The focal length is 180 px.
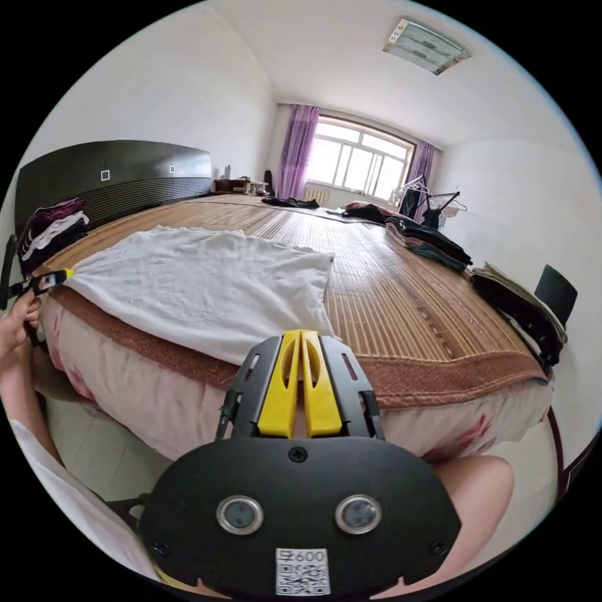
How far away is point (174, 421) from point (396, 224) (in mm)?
1085

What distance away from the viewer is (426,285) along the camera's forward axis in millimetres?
402

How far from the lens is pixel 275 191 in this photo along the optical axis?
13.357 feet

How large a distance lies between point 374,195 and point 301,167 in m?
1.98

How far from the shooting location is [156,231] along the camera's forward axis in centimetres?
47.8

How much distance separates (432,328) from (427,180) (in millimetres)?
5273

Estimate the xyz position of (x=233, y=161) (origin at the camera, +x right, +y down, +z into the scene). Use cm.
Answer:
(-113.2, -236.4, 241.7)

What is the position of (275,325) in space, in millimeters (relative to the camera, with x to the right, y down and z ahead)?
(-33, 31, 225)

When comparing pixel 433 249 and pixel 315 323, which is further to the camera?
pixel 433 249

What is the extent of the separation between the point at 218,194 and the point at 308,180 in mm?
2736

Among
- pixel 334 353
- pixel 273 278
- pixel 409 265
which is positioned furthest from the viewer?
pixel 409 265

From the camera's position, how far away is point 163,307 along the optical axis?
0.21m

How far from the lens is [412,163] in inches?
129.23

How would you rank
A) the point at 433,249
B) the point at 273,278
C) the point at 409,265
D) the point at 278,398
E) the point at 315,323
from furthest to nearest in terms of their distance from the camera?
the point at 433,249 > the point at 409,265 > the point at 273,278 > the point at 315,323 > the point at 278,398

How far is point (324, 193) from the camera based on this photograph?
4.15 metres

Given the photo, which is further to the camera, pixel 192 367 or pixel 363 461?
pixel 192 367

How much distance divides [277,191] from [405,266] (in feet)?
14.72

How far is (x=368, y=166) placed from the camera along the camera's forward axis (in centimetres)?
369.7

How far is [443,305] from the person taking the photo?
0.32m

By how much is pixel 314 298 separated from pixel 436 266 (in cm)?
65.3

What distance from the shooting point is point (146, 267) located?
0.29 metres

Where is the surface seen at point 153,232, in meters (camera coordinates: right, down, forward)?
(-0.496, -0.236, 0.465)

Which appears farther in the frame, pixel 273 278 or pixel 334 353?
pixel 273 278
